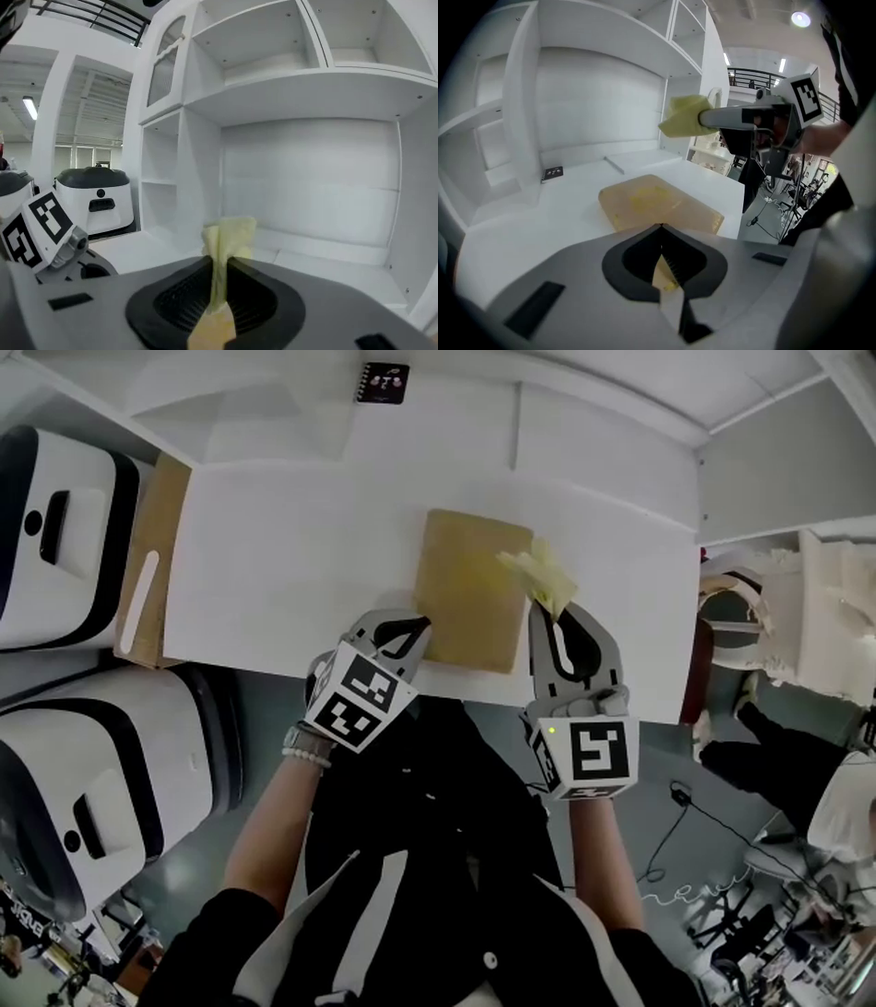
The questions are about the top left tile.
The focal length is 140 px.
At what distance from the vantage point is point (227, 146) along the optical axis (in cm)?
64.4

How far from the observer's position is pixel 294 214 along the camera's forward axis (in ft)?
1.523

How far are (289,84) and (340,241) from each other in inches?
20.21

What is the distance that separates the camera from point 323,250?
0.370m

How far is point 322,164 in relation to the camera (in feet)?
1.392

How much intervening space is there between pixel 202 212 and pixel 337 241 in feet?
1.678

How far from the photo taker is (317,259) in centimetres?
36.1

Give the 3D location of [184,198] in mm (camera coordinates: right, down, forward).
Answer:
(-119, 79, 457)

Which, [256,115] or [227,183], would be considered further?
[227,183]

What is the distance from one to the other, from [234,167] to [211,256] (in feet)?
1.776

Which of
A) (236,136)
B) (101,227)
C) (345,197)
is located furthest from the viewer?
(101,227)

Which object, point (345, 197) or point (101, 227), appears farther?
point (101, 227)

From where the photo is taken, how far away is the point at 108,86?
2.027 m

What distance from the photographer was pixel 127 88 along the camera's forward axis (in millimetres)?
2239

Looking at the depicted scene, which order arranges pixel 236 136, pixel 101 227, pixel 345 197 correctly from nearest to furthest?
pixel 345 197 → pixel 236 136 → pixel 101 227

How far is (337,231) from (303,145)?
0.336 metres

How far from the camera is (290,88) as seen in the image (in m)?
0.299

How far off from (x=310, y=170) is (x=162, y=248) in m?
0.618

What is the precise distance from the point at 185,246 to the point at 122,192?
712mm

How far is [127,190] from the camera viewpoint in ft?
2.969

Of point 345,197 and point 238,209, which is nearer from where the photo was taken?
point 345,197

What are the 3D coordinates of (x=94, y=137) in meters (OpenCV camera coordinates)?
(-4.230, -1.385, 3.794)

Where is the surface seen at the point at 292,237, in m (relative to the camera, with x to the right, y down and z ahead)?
(0.269, 0.223, 0.441)
